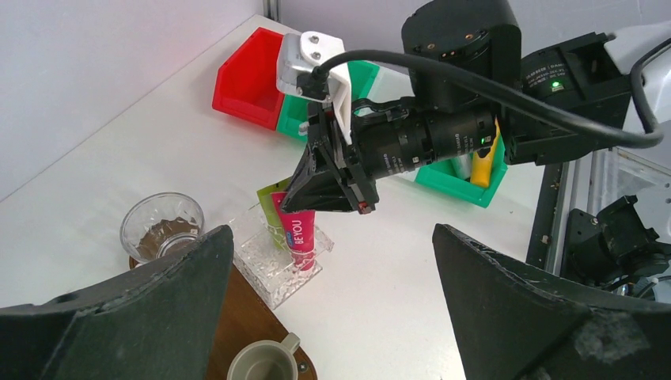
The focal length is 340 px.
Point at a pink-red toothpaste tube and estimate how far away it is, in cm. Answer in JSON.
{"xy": [297, 221], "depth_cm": 36.4}
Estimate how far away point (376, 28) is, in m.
0.743
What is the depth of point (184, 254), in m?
0.106
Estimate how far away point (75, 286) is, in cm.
42.5
